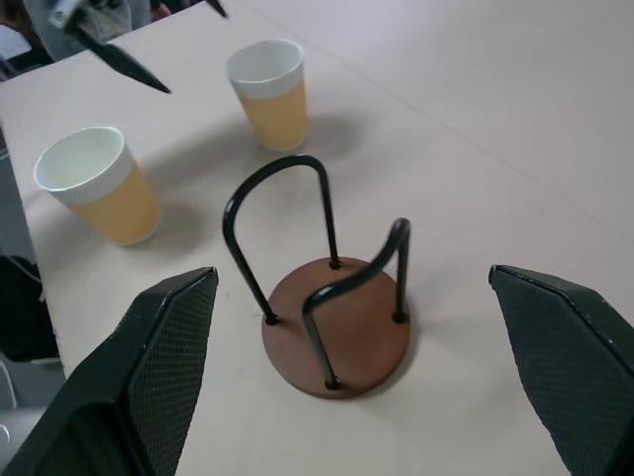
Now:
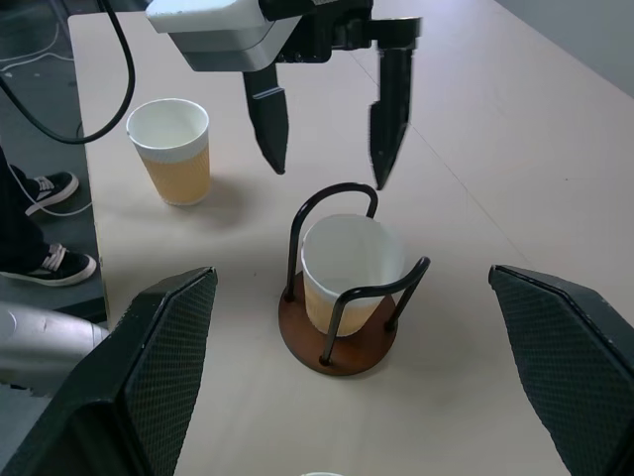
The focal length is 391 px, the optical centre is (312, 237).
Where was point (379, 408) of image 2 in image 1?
[411, 424]
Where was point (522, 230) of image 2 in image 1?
[531, 157]
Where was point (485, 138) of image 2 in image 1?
[460, 68]
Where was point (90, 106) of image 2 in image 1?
[21, 165]
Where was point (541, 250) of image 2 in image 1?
[561, 173]
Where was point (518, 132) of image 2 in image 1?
[496, 50]
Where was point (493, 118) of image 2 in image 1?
[464, 44]
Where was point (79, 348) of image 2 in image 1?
hidden
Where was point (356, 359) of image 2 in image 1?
[367, 370]
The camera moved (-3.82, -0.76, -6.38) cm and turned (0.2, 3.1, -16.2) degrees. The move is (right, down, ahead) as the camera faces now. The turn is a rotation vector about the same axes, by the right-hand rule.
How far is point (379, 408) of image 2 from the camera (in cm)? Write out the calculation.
In image 1: (411, 424)
Lens distortion: small
With the camera's turn undone = (411, 424) rotated by (-0.2, -3.1, 16.2) degrees = (334, 441)
Parallax in x = 334 - 379 = -45 px
Pixels from centre = 334 - 312 = 22 px
Depth = (focal length * move right - pixels from centre * move ahead) / parallax = (391 * (-3.82) - 22 * (-6.38)) / (-45) = (-1493.62 - (-140.36)) / (-45) = -1353.26 / (-45) = 30.1 cm
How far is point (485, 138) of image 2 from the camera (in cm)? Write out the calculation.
In image 1: (460, 68)
Lens distortion: small
With the camera's turn undone = (460, 68) rotated by (-0.2, -3.1, 16.2) degrees = (476, 117)
Parallax in y = 117 - 138 = -21 px
Pixels from centre = 117 - 237 = -120 px
Depth = (focal length * move down - pixels from centre * move ahead) / parallax = (391 * (-0.76) - (-120) * (-6.38)) / (-21) = (-297.16 - 765.6) / (-21) = -1062.76 / (-21) = 50.6 cm
